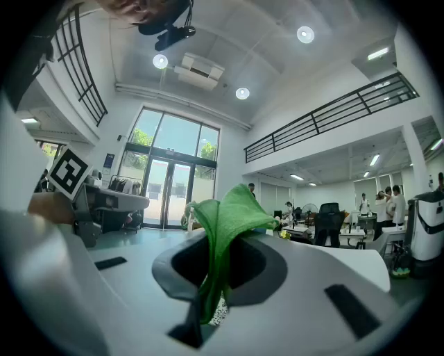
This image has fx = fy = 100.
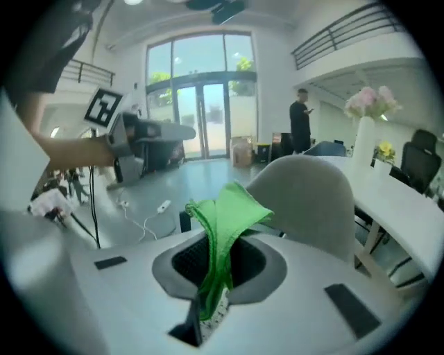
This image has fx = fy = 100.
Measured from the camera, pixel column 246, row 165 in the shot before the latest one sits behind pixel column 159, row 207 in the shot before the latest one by 1.27 metres.
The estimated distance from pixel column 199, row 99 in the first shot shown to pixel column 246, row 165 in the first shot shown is 3.46 metres.
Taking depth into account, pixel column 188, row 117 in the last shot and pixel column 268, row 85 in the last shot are 2.55 metres apart.
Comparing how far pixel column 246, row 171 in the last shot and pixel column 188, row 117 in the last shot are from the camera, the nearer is pixel column 246, row 171 in the last shot.
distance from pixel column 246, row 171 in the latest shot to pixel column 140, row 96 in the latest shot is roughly 3.72 metres
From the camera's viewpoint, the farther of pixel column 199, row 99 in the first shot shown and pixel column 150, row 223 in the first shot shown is pixel column 199, row 99 in the first shot shown.
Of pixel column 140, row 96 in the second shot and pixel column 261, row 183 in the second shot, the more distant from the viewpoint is pixel column 140, row 96 in the second shot.
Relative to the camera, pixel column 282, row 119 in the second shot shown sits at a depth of 2.70 metres.
